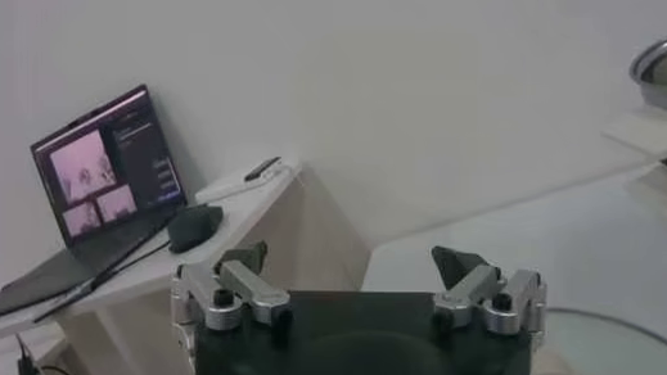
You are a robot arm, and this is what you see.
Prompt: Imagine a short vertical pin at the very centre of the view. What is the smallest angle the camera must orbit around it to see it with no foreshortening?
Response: 17°

